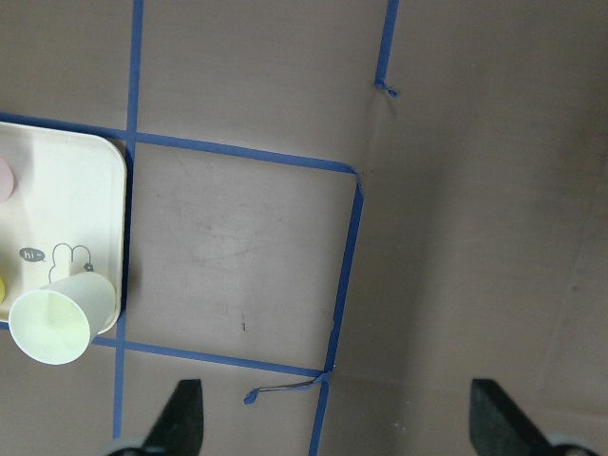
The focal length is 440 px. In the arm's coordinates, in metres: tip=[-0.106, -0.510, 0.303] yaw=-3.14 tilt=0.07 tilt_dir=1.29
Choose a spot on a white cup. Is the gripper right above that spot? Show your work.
White cup: at (55, 318)
Going straight down, the gripper lands at: (325, 231)
Error right in the picture ≈ -0.287 m
Error up in the picture ≈ -0.085 m
Picture right, in the arm's axes = (cos(yaw), sin(yaw)) = (cos(-3.14), sin(-3.14)) = (-1.000, -0.002)
Picture up, in the arm's axes = (-sin(yaw), cos(yaw)) = (0.002, -1.000)
Move = error right · picture right + error up · picture up = -0.287 · (-1.000, -0.002) + (-0.085) · (0.002, -1.000) = (0.287, 0.086) m
New position = tip + move = (-0.106, -0.510) + (0.287, 0.086) = (0.181, -0.424) m
Length of the move = √(0.287² + 0.086²) = 0.300 m
Lined up (within 0.02 m)? 0.300 ≥ 0.02, so no
